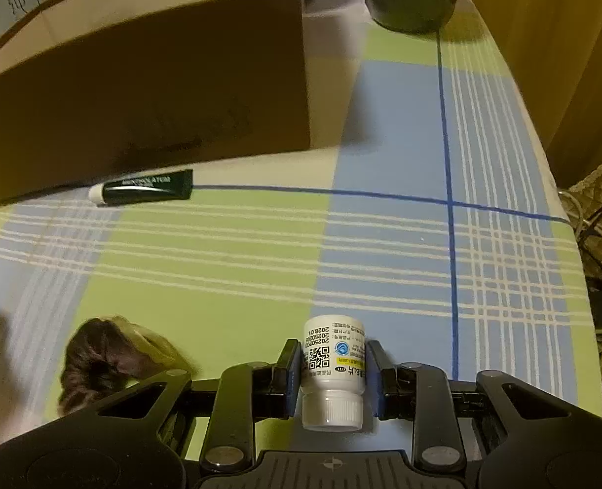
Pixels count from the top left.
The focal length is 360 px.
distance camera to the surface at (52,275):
8.5 inches
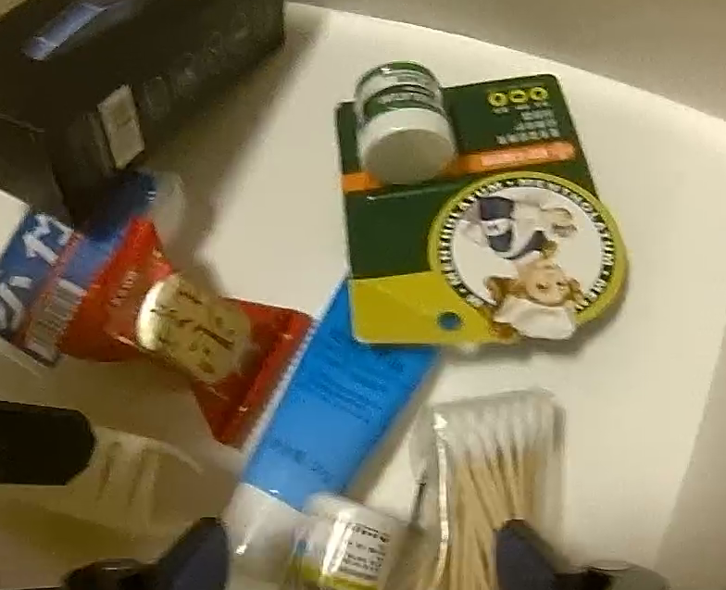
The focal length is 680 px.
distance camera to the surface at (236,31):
9.6 inches
